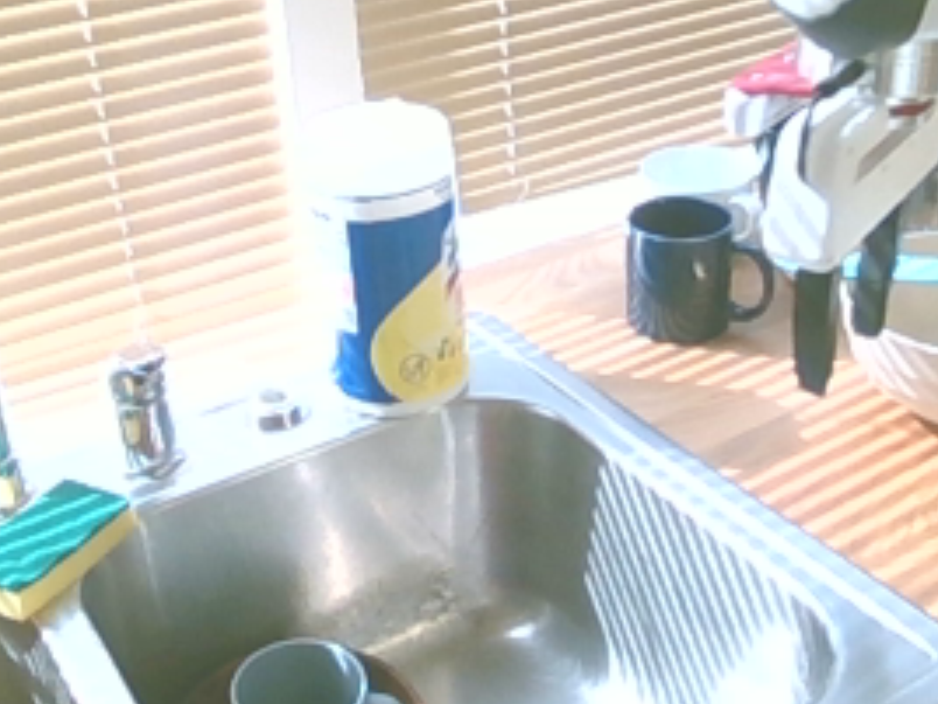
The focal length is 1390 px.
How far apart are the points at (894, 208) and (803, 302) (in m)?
0.101
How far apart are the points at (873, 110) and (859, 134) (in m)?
0.023
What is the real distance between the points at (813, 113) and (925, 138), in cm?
15.6
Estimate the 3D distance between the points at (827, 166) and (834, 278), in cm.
8.3
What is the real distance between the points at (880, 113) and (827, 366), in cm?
14.6
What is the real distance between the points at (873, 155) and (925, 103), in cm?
4.1
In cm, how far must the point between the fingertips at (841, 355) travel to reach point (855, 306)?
4.3
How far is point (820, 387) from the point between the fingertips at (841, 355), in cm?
4.8
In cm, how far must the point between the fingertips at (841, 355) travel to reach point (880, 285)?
5.1
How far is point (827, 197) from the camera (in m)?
0.684
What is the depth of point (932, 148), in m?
0.818
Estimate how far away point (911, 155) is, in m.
0.784
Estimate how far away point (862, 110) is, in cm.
70.1
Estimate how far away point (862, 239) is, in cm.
83.1
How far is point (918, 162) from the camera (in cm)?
79.9
